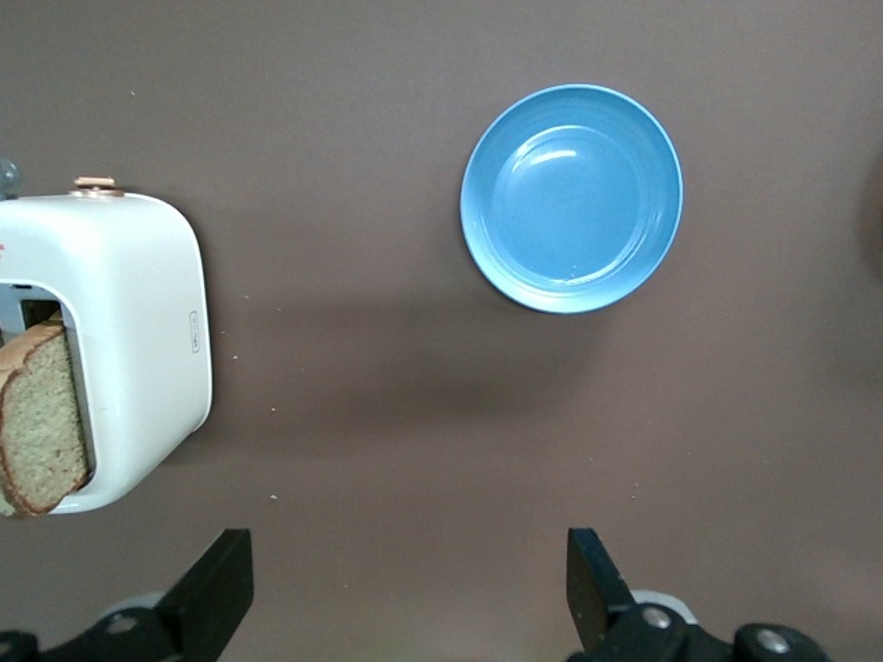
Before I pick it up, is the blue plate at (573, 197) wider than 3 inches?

yes

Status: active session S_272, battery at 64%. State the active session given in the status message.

The active session is S_272.

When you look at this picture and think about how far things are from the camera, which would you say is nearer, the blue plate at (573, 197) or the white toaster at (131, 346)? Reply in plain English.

Closer: the white toaster

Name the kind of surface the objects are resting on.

They are on a plain, smooth brownish-grey surface.

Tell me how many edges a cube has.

A cube has 12 edges.

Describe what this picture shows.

A white toaster with bread in it and an empty blue plate are seen from above, with two black gripper fingers at the bottom edge.

